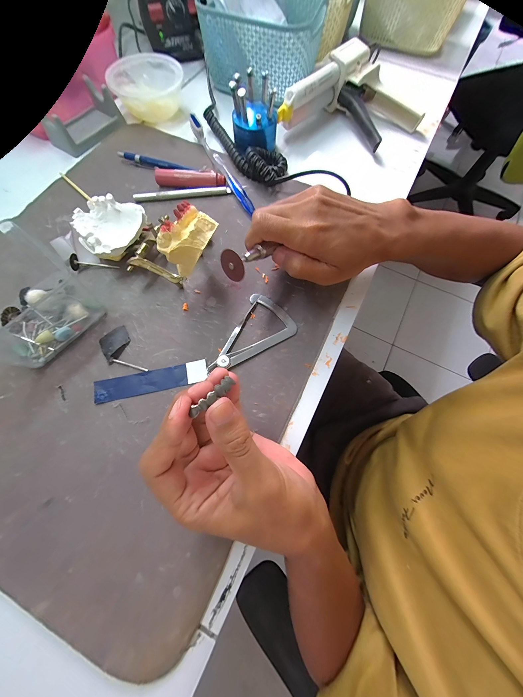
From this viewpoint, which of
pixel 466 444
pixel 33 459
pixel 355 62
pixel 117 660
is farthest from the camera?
pixel 355 62

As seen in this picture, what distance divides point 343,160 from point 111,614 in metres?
0.588

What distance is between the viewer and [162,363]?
0.231 meters

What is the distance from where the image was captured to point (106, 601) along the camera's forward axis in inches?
6.68

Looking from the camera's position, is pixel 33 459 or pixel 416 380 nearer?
pixel 33 459

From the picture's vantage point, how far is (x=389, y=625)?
199 mm

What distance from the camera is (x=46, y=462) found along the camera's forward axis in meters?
0.202

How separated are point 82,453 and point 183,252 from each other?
0.192 meters

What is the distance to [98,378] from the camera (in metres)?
0.223

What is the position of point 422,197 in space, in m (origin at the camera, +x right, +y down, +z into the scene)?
(0.809, -0.759, 1.194)

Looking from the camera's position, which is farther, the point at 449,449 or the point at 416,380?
the point at 416,380

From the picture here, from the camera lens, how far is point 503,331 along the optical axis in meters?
0.280

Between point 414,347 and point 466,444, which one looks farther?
point 414,347

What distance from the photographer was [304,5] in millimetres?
342

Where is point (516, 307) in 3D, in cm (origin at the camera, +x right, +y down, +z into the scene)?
(28.6, -4.6, 26.7)

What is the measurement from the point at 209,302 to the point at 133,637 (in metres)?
0.265

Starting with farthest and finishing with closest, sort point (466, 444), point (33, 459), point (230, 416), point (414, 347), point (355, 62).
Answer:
point (414, 347) → point (355, 62) → point (466, 444) → point (33, 459) → point (230, 416)

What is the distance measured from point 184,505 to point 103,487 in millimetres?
105

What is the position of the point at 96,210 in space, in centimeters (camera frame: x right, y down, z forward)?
(-17.5, -14.6, 25.2)

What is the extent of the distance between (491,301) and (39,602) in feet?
1.665

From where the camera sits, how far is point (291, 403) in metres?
0.221

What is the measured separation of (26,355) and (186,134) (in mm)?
358

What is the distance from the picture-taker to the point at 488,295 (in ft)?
0.955
